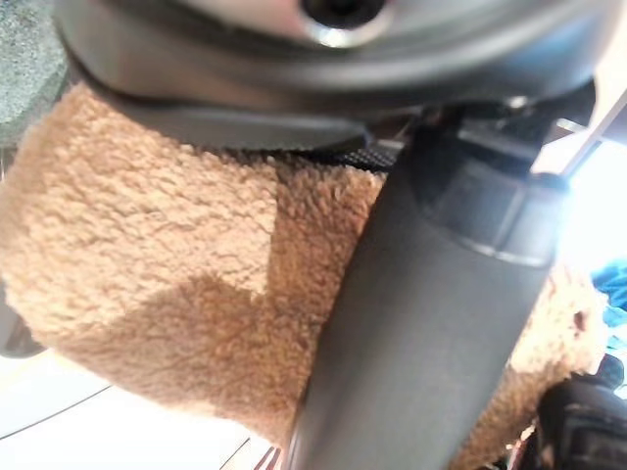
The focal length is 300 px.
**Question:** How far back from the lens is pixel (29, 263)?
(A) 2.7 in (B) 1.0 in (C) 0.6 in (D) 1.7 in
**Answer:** (A) 2.7 in

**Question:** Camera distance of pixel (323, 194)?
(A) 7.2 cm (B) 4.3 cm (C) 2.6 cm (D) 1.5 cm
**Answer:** (A) 7.2 cm

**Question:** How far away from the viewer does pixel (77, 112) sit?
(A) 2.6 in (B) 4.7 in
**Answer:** (A) 2.6 in

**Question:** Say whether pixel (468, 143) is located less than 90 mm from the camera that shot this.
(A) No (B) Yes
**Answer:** (B) Yes

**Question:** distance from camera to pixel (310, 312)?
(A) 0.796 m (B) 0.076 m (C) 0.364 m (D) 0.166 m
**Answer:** (B) 0.076 m

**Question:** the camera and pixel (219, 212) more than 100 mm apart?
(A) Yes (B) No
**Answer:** (B) No

